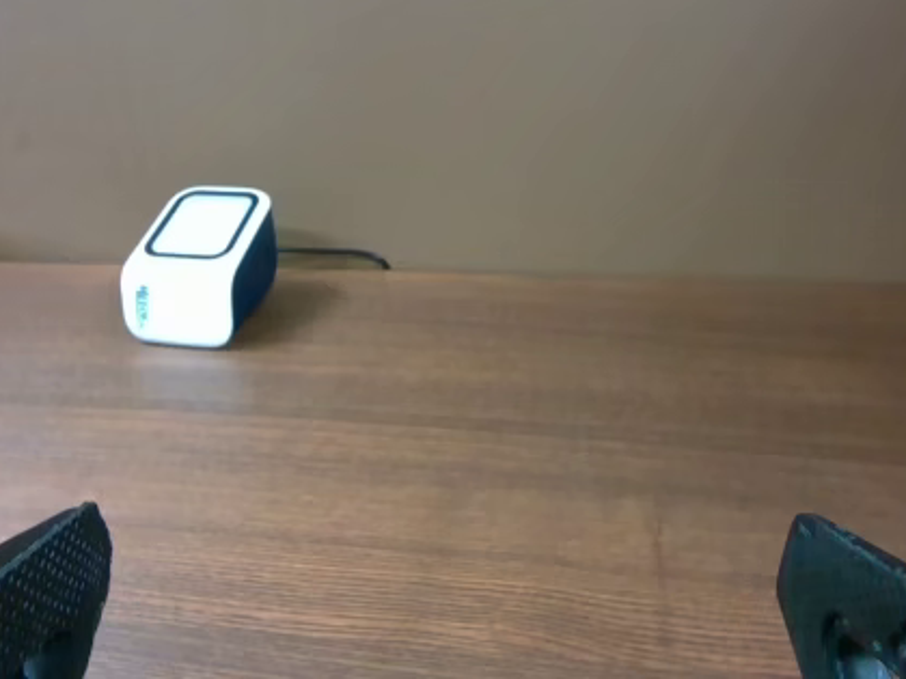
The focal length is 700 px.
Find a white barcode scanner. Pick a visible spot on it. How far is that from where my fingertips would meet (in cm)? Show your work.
Where the fingertips would meet: at (443, 545), depth ≈ 9.5 cm
White barcode scanner: at (199, 270), depth ≈ 50.2 cm
Ahead = object depth - fingertip depth = 50.2 - 9.5 = 40.7 cm
Right of the fingertips ≈ -17.6 cm
Down from the fingertips ≈ -4.8 cm
Total distance = √(ahead² + right² + down²) = √(40.7² + (-17.6)² + (-4.8)²) = 44.6 cm
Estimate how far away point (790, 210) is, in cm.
58.0
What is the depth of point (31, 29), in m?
0.59
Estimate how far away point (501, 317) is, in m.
0.55
